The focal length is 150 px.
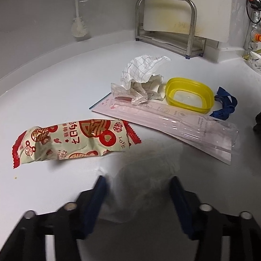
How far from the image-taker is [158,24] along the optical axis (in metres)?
0.336

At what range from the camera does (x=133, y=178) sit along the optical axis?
0.405 feet

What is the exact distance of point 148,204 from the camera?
11.0cm

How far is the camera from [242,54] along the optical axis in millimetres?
421

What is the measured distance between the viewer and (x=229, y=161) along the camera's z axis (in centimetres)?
13.3

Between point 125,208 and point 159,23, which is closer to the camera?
point 125,208

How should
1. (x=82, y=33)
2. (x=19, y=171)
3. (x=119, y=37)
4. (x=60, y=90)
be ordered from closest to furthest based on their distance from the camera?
1. (x=19, y=171)
2. (x=60, y=90)
3. (x=82, y=33)
4. (x=119, y=37)

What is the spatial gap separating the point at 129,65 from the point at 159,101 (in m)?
0.062

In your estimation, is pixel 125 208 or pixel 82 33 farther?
pixel 82 33

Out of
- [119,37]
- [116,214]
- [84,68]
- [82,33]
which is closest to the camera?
[116,214]

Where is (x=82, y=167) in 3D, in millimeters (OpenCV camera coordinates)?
(-48, 36, 136)

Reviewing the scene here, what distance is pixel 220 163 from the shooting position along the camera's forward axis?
0.433ft

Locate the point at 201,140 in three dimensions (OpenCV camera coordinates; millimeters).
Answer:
(78, 10, 147)

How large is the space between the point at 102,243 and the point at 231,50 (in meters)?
0.569

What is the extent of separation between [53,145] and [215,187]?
15.2 cm

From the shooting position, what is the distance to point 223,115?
0.166 meters

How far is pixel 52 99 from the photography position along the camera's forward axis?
21.8 centimetres

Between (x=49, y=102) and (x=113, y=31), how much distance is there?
1.057 ft

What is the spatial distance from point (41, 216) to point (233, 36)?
60.5 cm

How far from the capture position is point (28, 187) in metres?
0.120

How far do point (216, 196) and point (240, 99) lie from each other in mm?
205

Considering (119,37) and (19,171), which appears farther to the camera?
(119,37)

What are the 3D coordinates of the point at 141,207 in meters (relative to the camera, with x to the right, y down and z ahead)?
(0.009, 0.064, 0.109)
